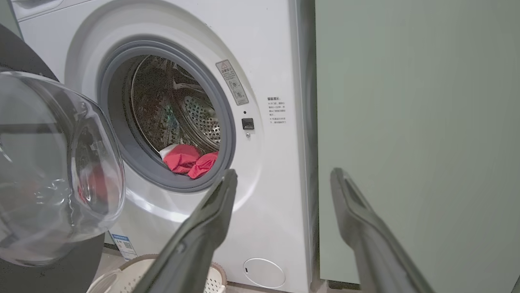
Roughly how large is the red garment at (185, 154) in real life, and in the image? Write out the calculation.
Real size ≈ 8.7 cm
Edges: (171, 169), (194, 146)
Apparent size = √((194 − 171)² + (169 − 146)²) = 33 px
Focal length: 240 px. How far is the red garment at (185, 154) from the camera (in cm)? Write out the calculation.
Distance = focal length × real size ÷ apparent size = 240 × 8.7 ÷ 33 = 63.3 cm
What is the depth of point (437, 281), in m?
0.52
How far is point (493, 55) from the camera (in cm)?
33.1
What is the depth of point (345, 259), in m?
0.55
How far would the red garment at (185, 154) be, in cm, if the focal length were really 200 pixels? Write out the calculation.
Distance = focal length × real size ÷ apparent size = 200 × 8.7 ÷ 33 = 52.7 cm
